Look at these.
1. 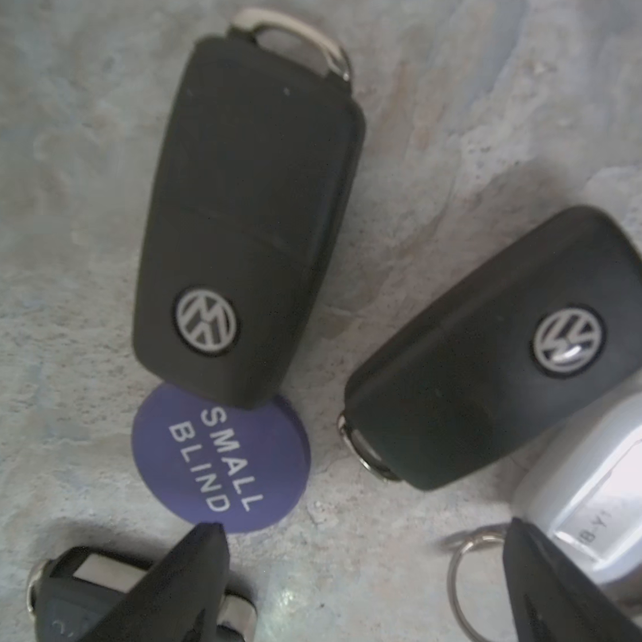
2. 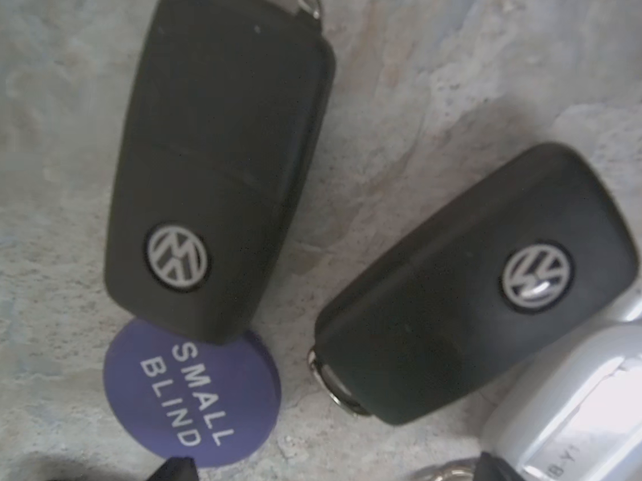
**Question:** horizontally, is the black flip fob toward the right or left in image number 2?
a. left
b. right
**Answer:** b.

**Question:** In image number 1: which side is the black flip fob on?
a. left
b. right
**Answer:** b.

